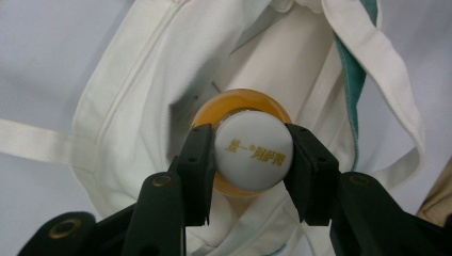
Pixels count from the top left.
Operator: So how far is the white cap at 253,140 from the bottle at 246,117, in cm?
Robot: 0.9
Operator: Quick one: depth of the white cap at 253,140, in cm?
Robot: 8.8
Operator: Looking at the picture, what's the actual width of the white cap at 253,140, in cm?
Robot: 3.0
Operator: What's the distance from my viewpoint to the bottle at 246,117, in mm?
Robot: 88
